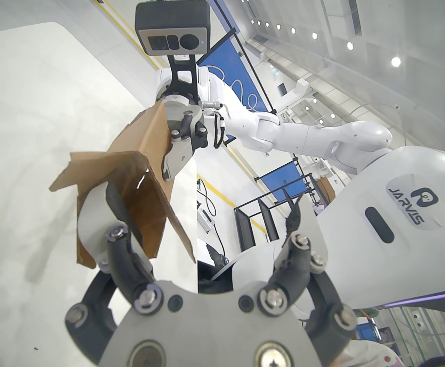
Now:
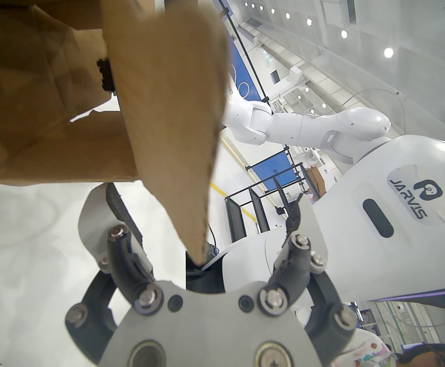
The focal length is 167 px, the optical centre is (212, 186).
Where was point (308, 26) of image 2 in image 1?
[313, 40]
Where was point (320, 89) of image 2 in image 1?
[328, 99]
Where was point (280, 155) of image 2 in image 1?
[289, 166]
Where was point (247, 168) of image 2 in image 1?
[255, 179]
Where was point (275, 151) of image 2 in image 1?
[284, 162]
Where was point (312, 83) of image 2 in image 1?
[319, 94]
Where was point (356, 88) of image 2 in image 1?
[364, 98]
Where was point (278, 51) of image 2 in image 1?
[285, 64]
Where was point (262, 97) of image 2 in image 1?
[269, 109]
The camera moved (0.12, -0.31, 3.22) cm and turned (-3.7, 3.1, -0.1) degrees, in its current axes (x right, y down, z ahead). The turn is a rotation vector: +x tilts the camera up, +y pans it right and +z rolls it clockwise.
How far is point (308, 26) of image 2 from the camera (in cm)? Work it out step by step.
In image 1: (313, 40)
Lens distortion: too large to triangulate
Estimated depth ≈ 393.9 cm
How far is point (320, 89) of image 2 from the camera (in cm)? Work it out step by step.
In image 1: (328, 99)
Lens distortion: too large to triangulate
Estimated depth ≈ 444.0 cm
